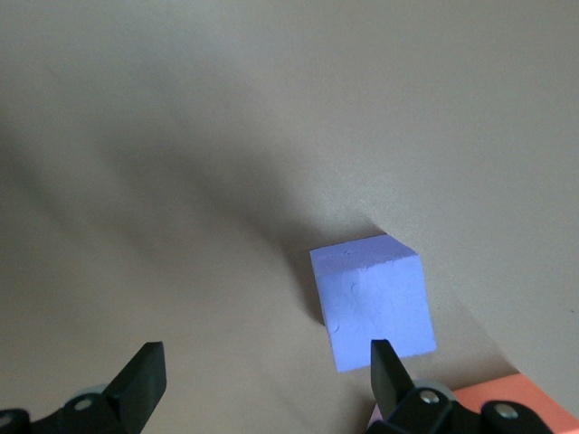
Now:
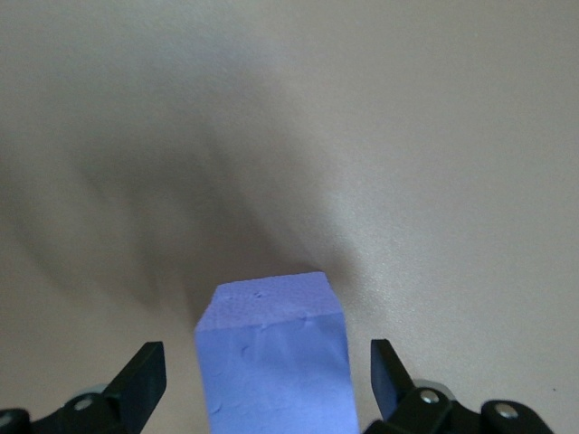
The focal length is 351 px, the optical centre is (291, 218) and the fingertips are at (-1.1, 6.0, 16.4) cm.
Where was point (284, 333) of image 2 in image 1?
[380, 272]
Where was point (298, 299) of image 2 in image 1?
[381, 251]
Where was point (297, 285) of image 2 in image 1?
[373, 244]
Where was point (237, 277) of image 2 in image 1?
[323, 242]
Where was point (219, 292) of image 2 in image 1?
[315, 254]
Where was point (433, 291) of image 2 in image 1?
[472, 242]
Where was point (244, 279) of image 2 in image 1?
[328, 245]
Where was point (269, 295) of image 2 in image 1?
[356, 252]
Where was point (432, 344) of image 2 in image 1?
[473, 283]
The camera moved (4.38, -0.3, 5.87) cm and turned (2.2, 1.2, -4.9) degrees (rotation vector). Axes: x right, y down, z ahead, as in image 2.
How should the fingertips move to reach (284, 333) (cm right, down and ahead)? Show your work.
Match in image 1: (380, 272)
Lens distortion: small
Corrected for the turn = (380, 272) rotated by (-2.2, -1.2, 4.9) degrees = (367, 293)
Parallax in x = 367 - 284 = 83 px
Pixels from centre = 367 - 291 = 76 px
Depth = (focal length × move right - pixels from centre × move ahead) / parallax = (351 × 4.38 - 76 × 5.87) / 83 = (1537.38 - 446.12) / 83 = 1091.26 / 83 = 13.1 cm
Right of the camera = (x - centre x) × depth / focal length = (284 - 291) × 13.1 / 351 = -0.3 cm
Down from the camera = (y - centre y) × depth / focal length = (333 - 218) × 13.1 / 351 = 4.3 cm
Offset = (right, down, depth) - fingertips = (-0.3, 4.3, 13.1) - (-1.1, 6.0, 16.4) = (0.8, -1.7, -3.3) cm
Between the fingers? no
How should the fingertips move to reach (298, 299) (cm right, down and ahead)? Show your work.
Match in image 1: (381, 251)
Lens distortion: small
Corrected for the turn = (381, 251) rotated by (-2.2, -1.2, 4.9) degrees = (370, 272)
Parallax in x = 370 - 298 = 72 px
Pixels from centre = 370 - 291 = 79 px
Depth = (focal length × move right - pixels from centre × move ahead) / parallax = (351 × 4.38 - 79 × 5.87) / 72 = (1537.38 - 463.73) / 72 = 1073.65 / 72 = 14.9 cm
Right of the camera = (x - centre x) × depth / focal length = (298 - 291) × 14.9 / 351 = 0.3 cm
Down from the camera = (y - centre y) × depth / focal length = (299 - 218) × 14.9 / 351 = 3.4 cm
Offset = (right, down, depth) - fingertips = (0.3, 3.4, 14.9) - (-1.1, 6.0, 16.4) = (1.4, -2.6, -1.5) cm
Between the fingers? no
